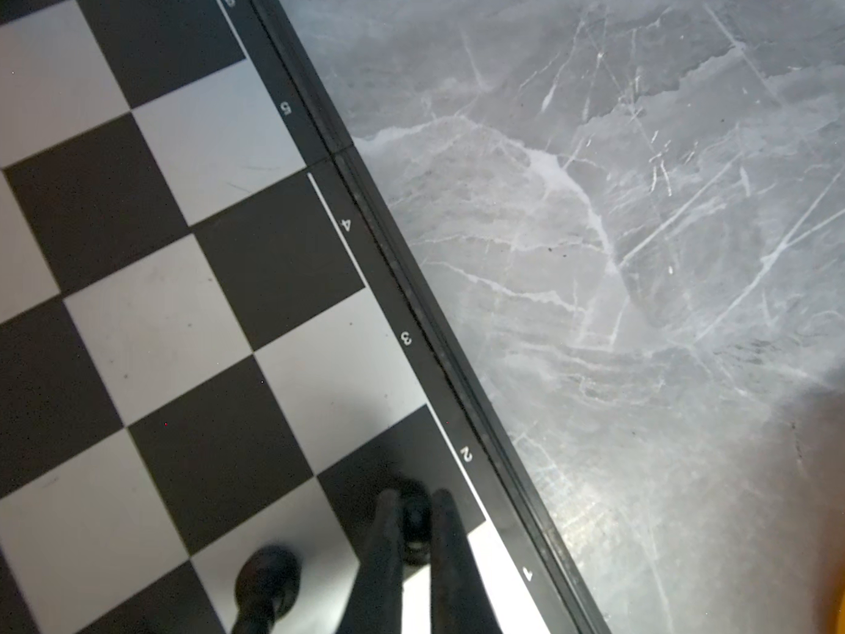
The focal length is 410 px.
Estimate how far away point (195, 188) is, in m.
0.117
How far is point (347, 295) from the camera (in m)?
0.119
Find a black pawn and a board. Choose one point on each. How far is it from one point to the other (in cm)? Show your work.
Black pawn: at (271, 571), depth ≈ 10.3 cm
Board: at (157, 365), depth ≈ 11.0 cm
Difference in the image plane ≈ 5.7 cm
Depth difference = 11.0 − 10.3 = 0.7 cm
Total distance = √(difference in the image plane² + depth difference²) = √(5.7² + 0.7²) = 5.7 cm
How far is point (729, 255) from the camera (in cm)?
16.0
